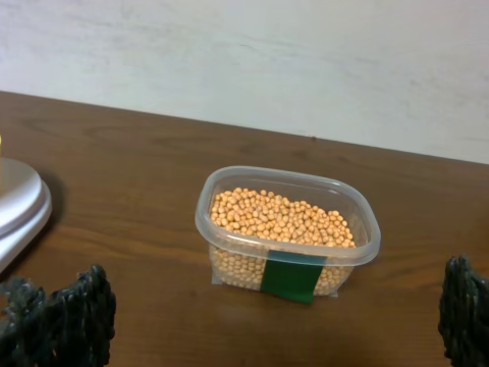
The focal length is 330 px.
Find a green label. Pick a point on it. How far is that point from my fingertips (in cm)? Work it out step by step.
Where the fingertips would meet: at (269, 303), depth ≈ 9.5 cm
Green label: at (289, 279), depth ≈ 27.6 cm
Ahead = object depth − fingertip depth = 27.6 − 9.5 = 18.1 cm
Right of the fingertips ≈ 1.7 cm
Down from the fingertips ≈ 4.7 cm
Distance = √(ahead² + right² + down²) = √(18.1² + 1.7² + 4.7²) = 18.8 cm
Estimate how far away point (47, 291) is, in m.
0.266
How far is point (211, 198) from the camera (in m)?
0.295
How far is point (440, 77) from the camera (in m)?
0.560
